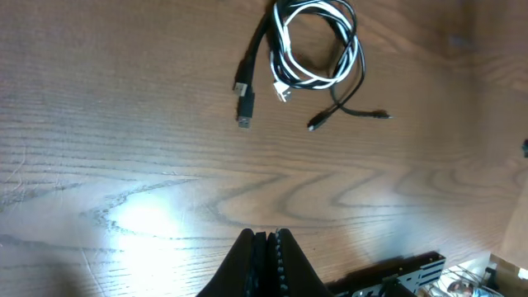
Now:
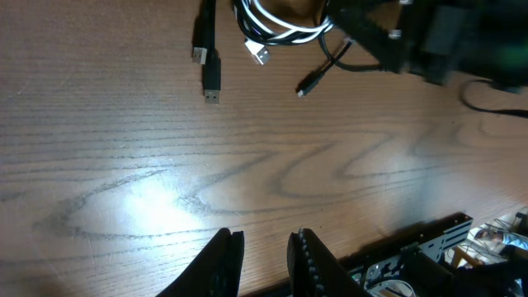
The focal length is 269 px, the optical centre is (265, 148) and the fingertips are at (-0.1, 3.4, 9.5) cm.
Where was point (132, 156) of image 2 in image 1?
[171, 164]
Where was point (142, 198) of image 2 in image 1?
[172, 202]
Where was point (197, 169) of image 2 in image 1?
[221, 182]
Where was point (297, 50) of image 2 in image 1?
[312, 94]
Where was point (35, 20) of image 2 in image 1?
[126, 49]
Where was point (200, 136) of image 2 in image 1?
[227, 154]
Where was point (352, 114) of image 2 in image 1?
[349, 150]
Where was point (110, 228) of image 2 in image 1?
[140, 226]
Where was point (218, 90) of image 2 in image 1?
[250, 117]
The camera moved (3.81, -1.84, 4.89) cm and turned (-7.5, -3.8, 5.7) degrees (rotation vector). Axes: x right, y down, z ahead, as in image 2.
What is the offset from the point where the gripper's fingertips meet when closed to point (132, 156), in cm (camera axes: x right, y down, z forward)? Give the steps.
In image 1: (171, 164)
Lens distortion: small
Corrected for the turn = (171, 164) rotated by (7.5, 3.8, -5.7) degrees = (191, 137)
Parallax in x = 191 − 132 = 59 px
Pixels from centre = 191 − 265 = -74 px
Depth = (focal length × move right − pixels from centre × move ahead) / parallax = (269 × 3.81 − (-74) × 4.89) / 59 = (1024.89 − (-361.86)) / 59 = 1386.75 / 59 = 23.5 cm
Right of the camera ≈ -11.8 cm
Down from the camera ≈ 0.6 cm
Offset = (right, down, depth) − fingertips = (-11.8, 0.6, 23.5) − (-0.1, 3.4, 9.5) = (-11.7, -2.8, 14.0) cm
Between the fingers? no
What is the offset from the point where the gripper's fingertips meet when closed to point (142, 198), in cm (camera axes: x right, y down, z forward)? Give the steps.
In image 1: (172, 202)
Lens distortion: small
Corrected for the turn = (172, 202) rotated by (7.5, 3.8, -5.7) degrees = (197, 173)
Parallax in x = 197 − 142 = 55 px
Pixels from centre = 197 − 265 = -68 px
Depth = (focal length × move right − pixels from centre × move ahead) / parallax = (269 × 3.81 − (-68) × 4.89) / 55 = (1024.89 − (-332.52)) / 55 = 1357.41 / 55 = 24.7 cm
Right of the camera = (x − centre x) × depth / focal length = (142 − 265) × 24.7 / 269 = -11.3 cm
Down from the camera = (y − centre y) × depth / focal length = (198 − 148) × 24.7 / 269 = 4.6 cm
Offset = (right, down, depth) − fingertips = (-11.3, 4.6, 24.7) − (-0.1, 3.4, 9.5) = (-11.2, 1.2, 15.2) cm
Between the fingers? no
